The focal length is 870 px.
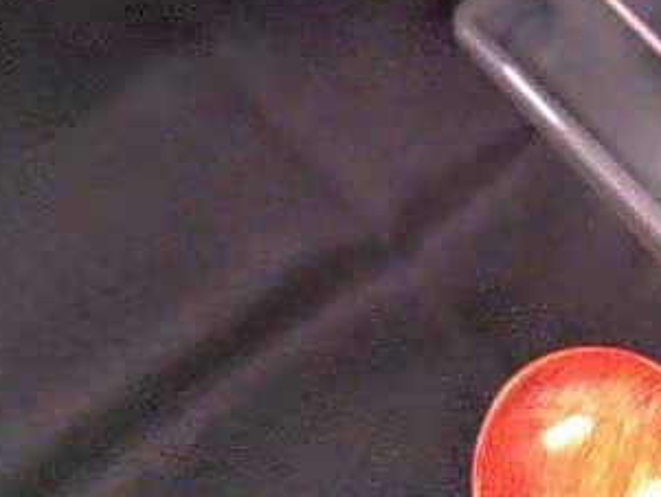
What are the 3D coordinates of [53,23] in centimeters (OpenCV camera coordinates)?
(-10.2, -8.4, 33.1)

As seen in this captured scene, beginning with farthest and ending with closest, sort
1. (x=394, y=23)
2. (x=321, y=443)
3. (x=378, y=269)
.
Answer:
(x=394, y=23) > (x=378, y=269) > (x=321, y=443)

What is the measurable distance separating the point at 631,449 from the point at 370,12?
0.601 feet

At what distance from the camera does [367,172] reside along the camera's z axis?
0.952 ft

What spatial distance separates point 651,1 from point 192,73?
164mm

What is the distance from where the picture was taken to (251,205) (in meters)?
0.290

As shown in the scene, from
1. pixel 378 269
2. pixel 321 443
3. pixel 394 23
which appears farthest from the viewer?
pixel 394 23

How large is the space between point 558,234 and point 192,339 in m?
0.119

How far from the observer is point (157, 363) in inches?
10.61

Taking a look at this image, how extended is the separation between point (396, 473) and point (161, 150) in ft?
0.443

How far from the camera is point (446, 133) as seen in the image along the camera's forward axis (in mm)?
293

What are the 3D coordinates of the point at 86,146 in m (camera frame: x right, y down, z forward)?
(-0.082, -0.035, 0.307)

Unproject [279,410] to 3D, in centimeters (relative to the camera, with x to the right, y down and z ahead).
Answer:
(-1.4, 4.7, 25.9)

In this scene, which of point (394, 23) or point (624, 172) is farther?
point (394, 23)

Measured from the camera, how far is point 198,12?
328 mm

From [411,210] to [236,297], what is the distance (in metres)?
0.062

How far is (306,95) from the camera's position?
1.005ft

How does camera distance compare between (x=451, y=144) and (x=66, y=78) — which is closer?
(x=451, y=144)

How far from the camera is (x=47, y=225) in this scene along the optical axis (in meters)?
0.294

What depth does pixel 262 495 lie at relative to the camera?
24.9 centimetres

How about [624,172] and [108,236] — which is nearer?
[624,172]

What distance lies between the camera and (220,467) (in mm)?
254

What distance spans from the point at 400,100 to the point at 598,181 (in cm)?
7.6
